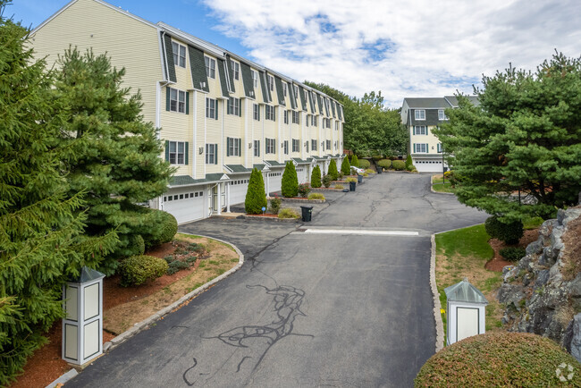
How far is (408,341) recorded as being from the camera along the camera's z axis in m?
9.17

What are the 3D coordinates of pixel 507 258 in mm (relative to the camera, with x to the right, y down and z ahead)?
(8619, 2577, 14750)

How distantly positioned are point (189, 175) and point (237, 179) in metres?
7.62

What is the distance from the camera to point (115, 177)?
12258 mm

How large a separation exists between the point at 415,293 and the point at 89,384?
952 cm

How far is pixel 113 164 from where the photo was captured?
39.5ft

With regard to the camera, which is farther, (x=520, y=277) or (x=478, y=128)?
(x=478, y=128)

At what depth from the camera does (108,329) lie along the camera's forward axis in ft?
32.7

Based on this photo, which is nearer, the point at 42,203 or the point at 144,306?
the point at 42,203

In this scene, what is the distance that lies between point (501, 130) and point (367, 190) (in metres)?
27.0

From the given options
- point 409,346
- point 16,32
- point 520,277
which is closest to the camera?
point 16,32

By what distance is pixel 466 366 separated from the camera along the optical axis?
5539mm

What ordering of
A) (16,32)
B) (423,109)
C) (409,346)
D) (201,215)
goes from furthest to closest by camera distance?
(423,109) > (201,215) > (409,346) > (16,32)

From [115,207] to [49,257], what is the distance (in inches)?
194

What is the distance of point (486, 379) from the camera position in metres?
5.28

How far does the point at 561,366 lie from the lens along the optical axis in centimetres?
524

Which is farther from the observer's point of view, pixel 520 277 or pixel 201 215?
pixel 201 215

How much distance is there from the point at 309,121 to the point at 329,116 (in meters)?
9.35

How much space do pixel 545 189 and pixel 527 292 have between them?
30.1 feet

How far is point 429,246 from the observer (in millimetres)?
18359

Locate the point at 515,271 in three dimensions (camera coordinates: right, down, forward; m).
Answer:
(6.89, 2.37, 11.37)

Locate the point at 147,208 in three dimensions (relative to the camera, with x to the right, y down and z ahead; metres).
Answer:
(-5.15, 0.53, 13.40)

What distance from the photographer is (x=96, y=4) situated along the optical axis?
2375cm
